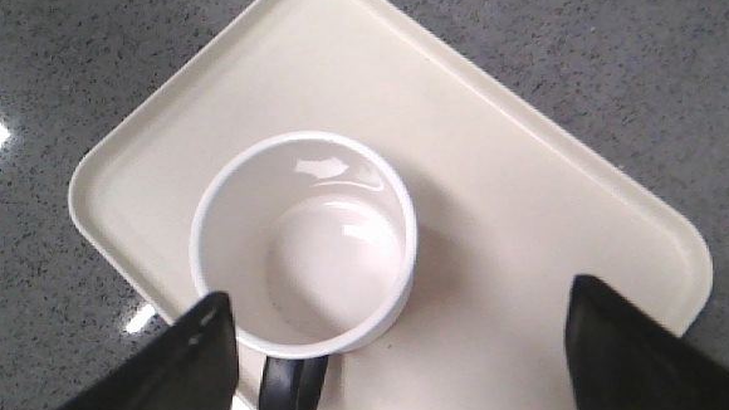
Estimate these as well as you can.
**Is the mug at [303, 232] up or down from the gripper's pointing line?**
down

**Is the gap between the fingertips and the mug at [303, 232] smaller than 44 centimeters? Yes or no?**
yes

